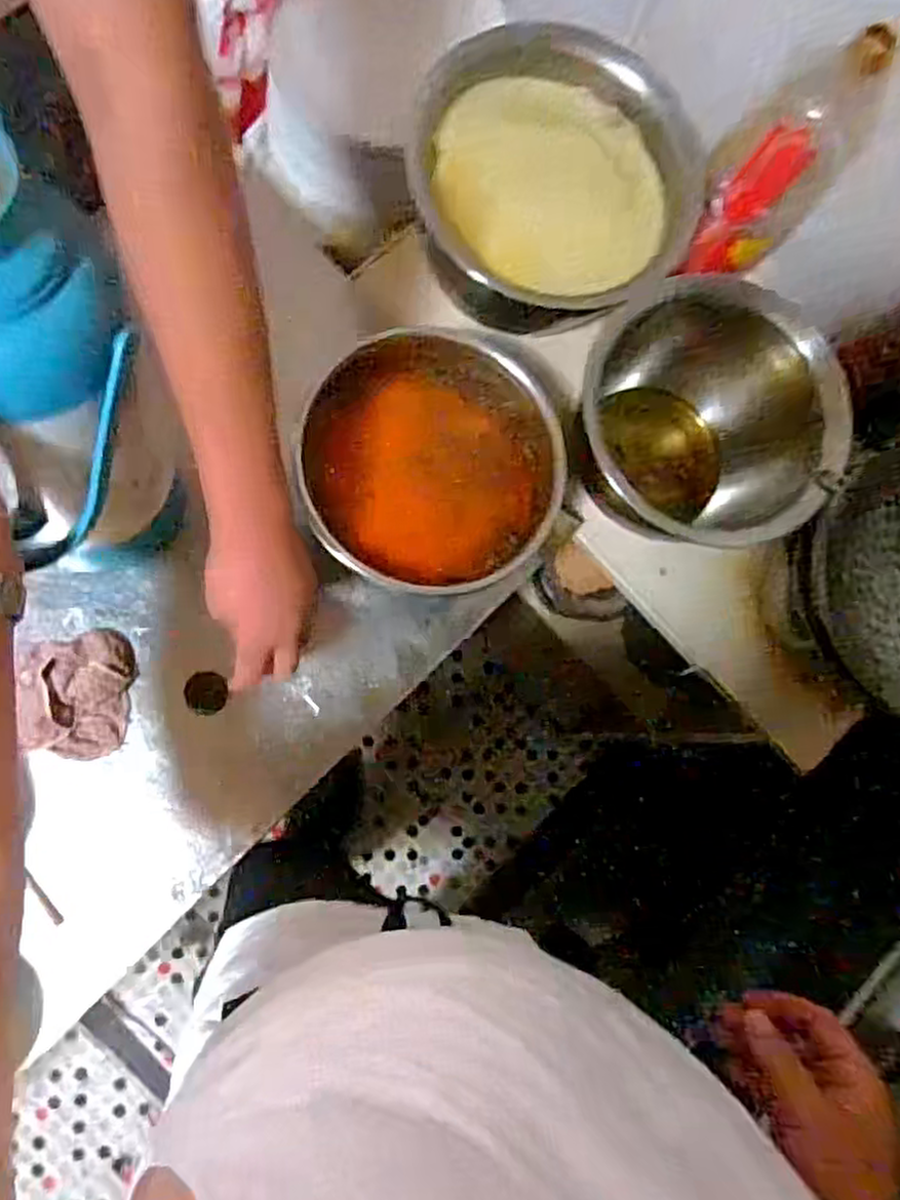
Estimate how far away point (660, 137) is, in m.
0.727
